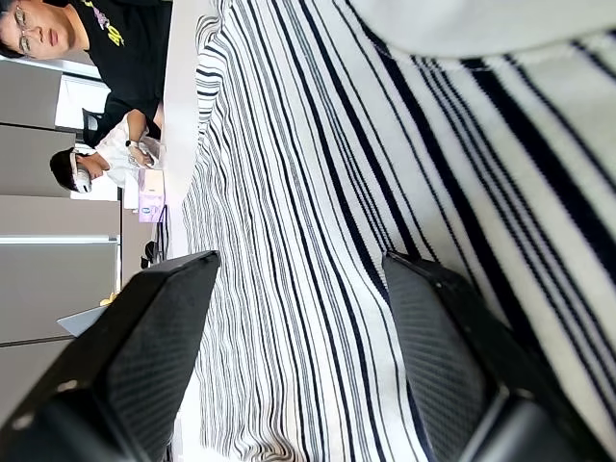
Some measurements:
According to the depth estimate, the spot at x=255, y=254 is 19cm from the camera.
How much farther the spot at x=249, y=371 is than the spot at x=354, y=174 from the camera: 9cm.
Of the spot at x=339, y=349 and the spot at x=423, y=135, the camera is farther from the spot at x=339, y=349.
